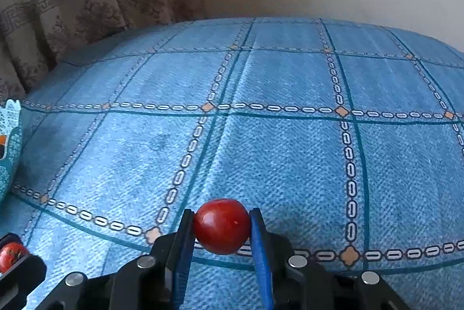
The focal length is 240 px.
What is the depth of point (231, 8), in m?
0.942
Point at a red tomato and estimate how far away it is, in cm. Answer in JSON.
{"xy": [223, 222], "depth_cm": 11.1}
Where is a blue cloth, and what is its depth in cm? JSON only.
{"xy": [373, 145], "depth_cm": 16.9}
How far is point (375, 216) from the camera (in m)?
0.134
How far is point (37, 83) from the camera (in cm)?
34.6
